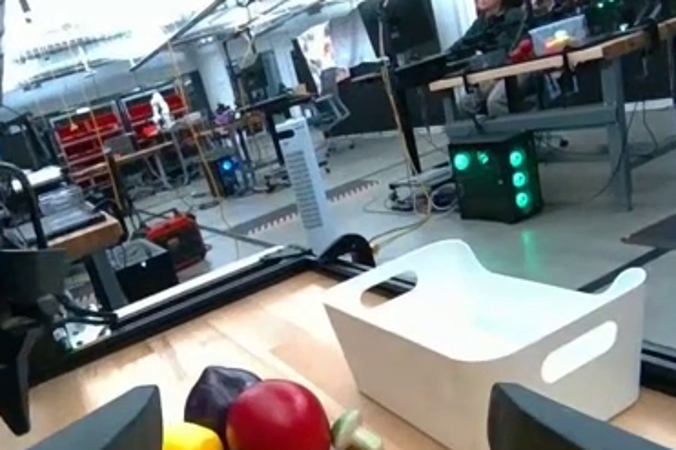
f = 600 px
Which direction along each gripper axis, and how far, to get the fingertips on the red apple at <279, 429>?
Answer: 0.2 in to the left; 5.7 in down; 9.0 in forward
